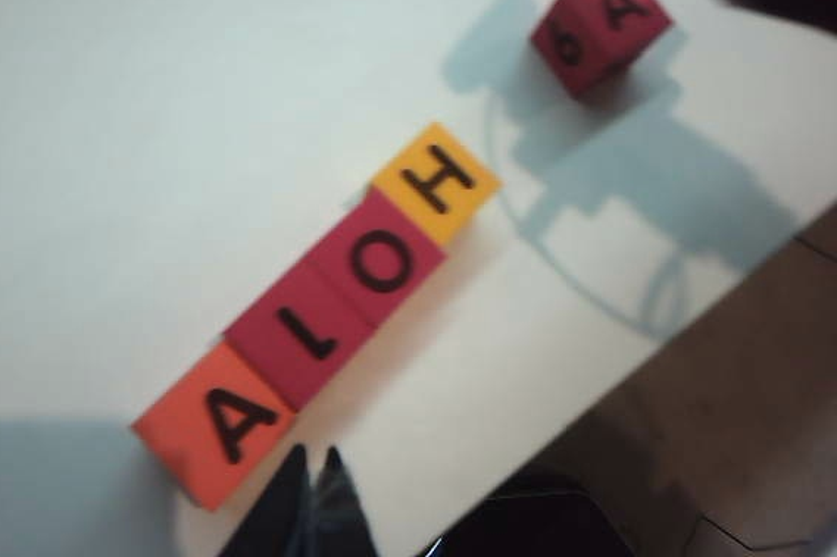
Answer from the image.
gripper opening for the yellow block at [433, 181] - 4.8 cm
